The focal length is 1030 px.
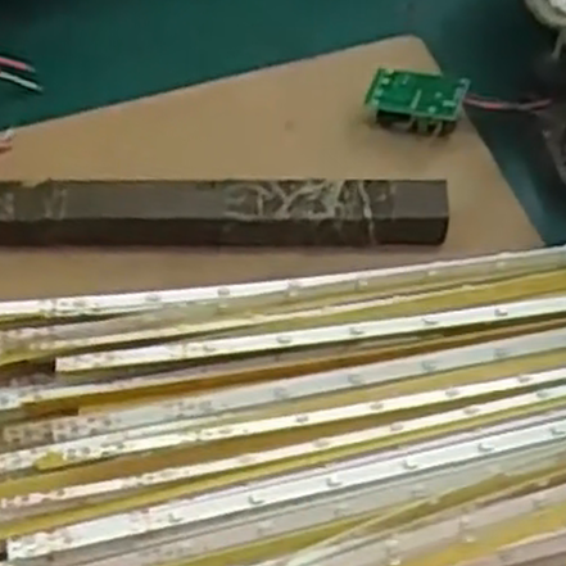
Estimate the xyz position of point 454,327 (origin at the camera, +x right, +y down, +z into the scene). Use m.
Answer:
(0.059, 0.016, 0.354)

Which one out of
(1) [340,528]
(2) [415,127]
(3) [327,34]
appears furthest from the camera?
(3) [327,34]

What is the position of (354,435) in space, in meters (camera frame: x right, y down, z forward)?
(0.023, 0.049, 0.329)

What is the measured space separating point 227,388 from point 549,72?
0.19 meters

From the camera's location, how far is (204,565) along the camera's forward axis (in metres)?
0.31

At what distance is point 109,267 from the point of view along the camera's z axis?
15.55 inches

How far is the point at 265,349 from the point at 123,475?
2.58 inches

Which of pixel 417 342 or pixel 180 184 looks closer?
pixel 417 342

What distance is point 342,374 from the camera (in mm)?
346

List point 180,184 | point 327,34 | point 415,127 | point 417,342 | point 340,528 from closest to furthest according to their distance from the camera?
point 340,528
point 417,342
point 180,184
point 415,127
point 327,34

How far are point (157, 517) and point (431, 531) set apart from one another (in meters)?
0.09

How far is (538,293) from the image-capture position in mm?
360

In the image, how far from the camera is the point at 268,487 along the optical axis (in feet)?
1.05

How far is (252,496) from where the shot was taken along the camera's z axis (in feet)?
1.04

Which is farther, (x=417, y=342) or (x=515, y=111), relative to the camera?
(x=515, y=111)

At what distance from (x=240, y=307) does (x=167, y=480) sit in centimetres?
7.0

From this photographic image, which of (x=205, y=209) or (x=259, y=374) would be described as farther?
(x=205, y=209)

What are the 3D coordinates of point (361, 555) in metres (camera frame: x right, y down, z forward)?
(0.024, 0.083, 0.310)

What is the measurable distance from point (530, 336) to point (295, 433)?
0.09 meters

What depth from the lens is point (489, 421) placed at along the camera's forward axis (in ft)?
1.10

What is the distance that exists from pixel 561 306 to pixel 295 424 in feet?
0.34

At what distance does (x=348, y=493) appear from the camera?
1.049ft

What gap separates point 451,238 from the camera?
39.4 cm
